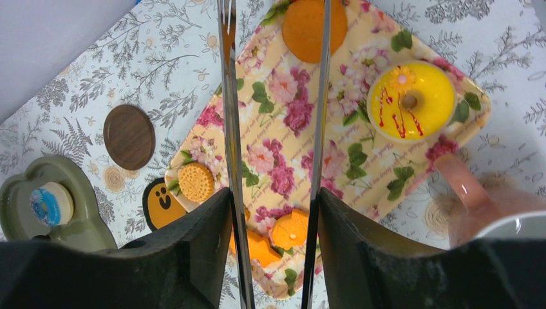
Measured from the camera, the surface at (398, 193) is 25.7 cm away.
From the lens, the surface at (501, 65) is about 22.4 cm away.
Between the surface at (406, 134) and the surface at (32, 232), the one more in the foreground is the surface at (406, 134).
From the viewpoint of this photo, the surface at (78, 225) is 44.3 cm away.
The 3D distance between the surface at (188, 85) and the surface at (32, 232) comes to 43.2 cm.
